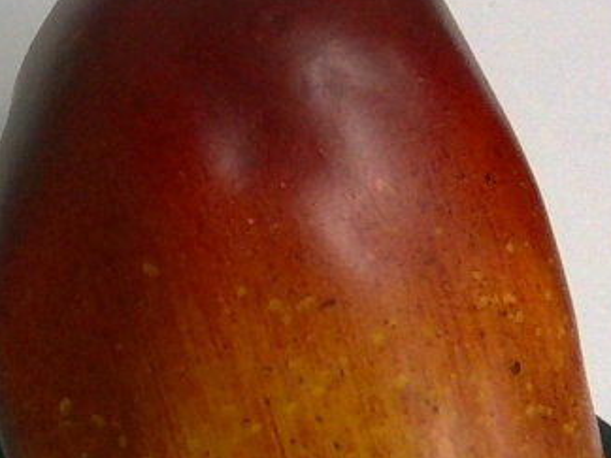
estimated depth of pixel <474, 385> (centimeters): 7
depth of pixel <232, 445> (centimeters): 6
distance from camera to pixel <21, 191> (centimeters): 7
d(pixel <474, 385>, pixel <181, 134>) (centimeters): 3
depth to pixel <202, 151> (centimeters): 7
